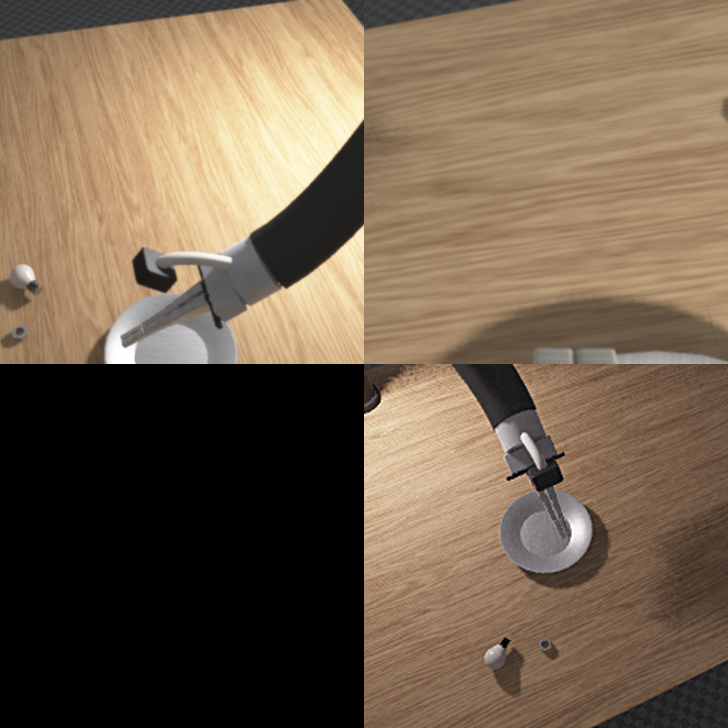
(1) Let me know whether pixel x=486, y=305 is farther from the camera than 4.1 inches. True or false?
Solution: true
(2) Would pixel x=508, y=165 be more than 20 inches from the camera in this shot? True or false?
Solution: false
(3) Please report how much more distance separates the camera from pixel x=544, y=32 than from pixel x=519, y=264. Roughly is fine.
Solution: Just about 4 inches.
